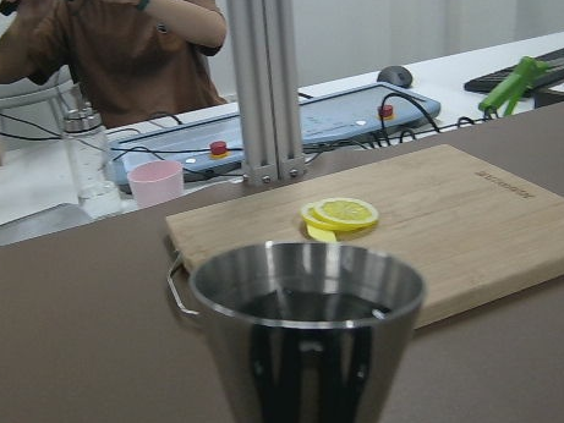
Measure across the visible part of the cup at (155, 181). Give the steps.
True size ≈ 7.4 cm
Edges: (131, 190), (183, 172)
Size in pixels = √((183 − 131)² + (190 − 172)²) = 55 px
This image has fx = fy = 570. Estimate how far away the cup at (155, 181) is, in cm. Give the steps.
Depth = focal length × true size ÷ size in pixels = 570 × 7.4 ÷ 55 = 76.7 cm
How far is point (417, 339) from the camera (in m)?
0.385
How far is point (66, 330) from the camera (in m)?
0.441
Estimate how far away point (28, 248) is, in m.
0.570
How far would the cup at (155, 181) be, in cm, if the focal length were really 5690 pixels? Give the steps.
Depth = focal length × true size ÷ size in pixels = 5690 × 7.4 ÷ 55 = 765.6 cm
